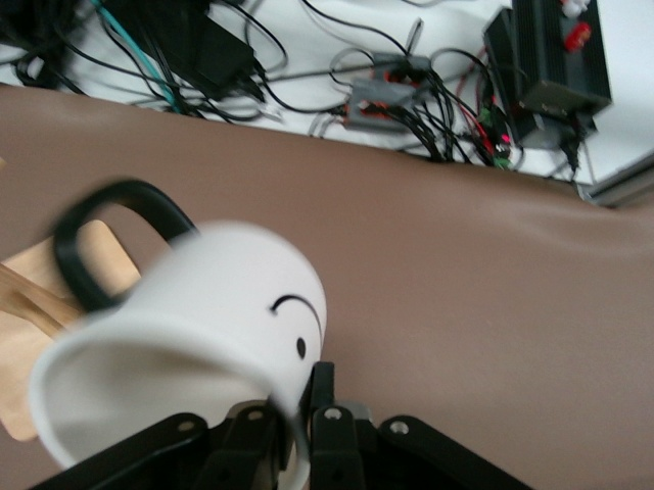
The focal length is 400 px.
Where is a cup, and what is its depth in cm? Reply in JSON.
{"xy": [219, 329], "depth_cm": 11.7}
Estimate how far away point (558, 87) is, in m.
0.572
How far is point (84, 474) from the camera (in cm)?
9.1
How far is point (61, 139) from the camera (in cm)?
45.3
